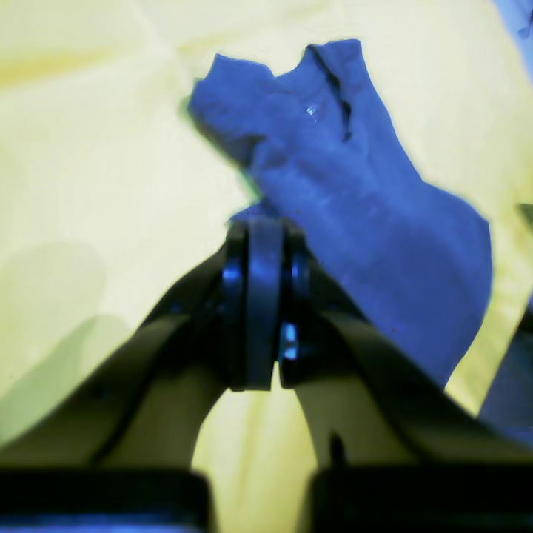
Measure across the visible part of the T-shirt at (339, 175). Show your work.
Physical size ≈ 29.7 cm
Edge pixels: (260, 64), (465, 352)
Apparent size = √((465 − 260)² + (352 − 64)²) = 354 px
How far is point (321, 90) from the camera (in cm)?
32.7
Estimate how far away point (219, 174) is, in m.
0.250
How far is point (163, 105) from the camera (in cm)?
23.8
